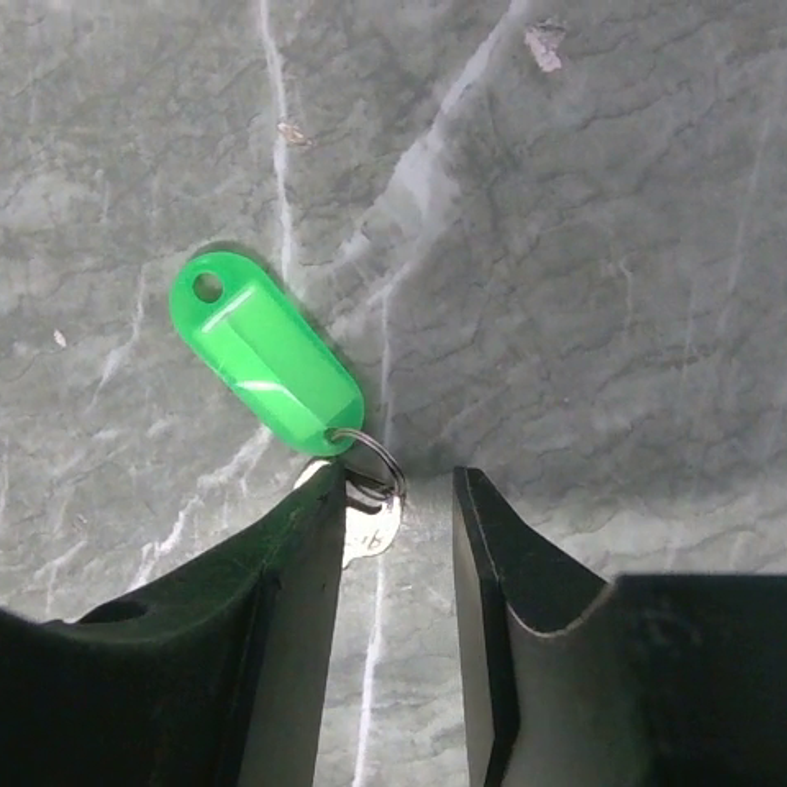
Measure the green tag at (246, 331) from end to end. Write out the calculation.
Physical size ≈ 5.0 cm
Endpoints: (187, 262), (345, 449)
Size in pixels = √((345 - 187)² + (449 - 262)²) = 245 px
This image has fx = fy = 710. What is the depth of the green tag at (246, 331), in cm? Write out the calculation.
Distance = focal length · physical size / size in pixels = 710 · 5.0 / 245 = 14.5 cm
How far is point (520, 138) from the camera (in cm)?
13.0
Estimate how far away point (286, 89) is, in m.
0.132
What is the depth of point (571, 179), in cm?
13.2
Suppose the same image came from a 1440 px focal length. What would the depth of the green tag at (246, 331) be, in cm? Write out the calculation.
Distance = focal length · physical size / size in pixels = 1440 · 5.0 / 245 = 29.4 cm
